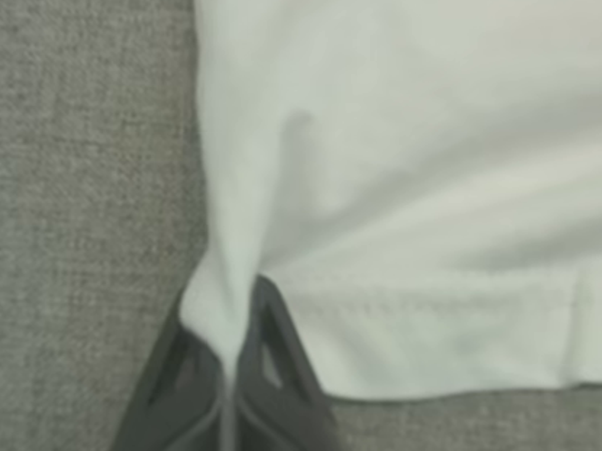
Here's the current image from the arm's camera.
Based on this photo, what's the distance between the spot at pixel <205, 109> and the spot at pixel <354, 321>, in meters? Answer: 0.038
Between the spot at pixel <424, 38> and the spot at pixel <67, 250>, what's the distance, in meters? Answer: 0.061
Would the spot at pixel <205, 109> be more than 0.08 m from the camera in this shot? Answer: Yes
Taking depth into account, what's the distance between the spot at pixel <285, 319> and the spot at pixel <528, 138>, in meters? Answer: 0.046
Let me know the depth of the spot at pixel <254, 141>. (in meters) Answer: 0.096
